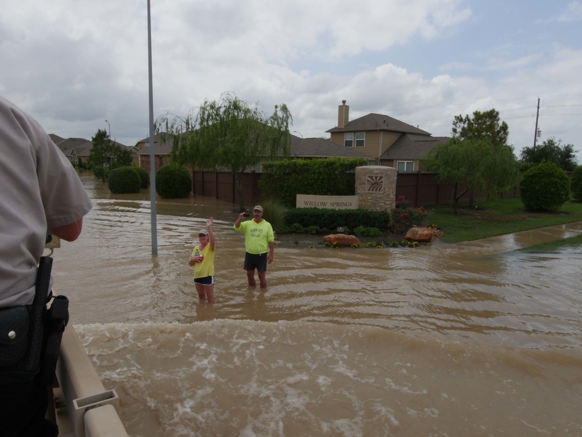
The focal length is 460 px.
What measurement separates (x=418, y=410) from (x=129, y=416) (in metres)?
2.73

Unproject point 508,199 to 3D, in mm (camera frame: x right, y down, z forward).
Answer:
(13957, -1243, 29087)

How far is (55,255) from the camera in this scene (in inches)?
438

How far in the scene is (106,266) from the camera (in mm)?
10416

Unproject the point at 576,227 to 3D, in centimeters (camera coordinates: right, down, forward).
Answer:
(1130, 37, 1783)

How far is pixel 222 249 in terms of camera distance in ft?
40.5

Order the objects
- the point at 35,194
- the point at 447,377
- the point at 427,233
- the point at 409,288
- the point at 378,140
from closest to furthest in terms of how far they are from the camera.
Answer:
1. the point at 35,194
2. the point at 447,377
3. the point at 409,288
4. the point at 427,233
5. the point at 378,140

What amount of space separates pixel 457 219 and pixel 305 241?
805 cm

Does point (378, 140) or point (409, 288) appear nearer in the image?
point (409, 288)

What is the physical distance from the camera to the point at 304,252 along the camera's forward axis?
12.3 meters

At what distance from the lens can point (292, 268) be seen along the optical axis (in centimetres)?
1039

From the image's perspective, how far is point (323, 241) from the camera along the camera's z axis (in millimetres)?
13613

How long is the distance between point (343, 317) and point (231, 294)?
89.4 inches

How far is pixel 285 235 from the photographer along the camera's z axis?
14.7 m

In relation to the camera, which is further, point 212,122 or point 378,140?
point 378,140

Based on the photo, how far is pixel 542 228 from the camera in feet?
57.2

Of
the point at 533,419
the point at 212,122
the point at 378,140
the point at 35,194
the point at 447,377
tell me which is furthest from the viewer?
the point at 378,140

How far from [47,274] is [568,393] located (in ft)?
17.5

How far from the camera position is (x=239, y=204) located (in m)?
23.6

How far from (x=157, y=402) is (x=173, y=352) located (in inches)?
46.7

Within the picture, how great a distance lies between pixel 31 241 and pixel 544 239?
1612cm

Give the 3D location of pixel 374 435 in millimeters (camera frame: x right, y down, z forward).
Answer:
(739, 1922, 4015)

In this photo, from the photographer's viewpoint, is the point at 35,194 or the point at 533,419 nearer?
the point at 35,194
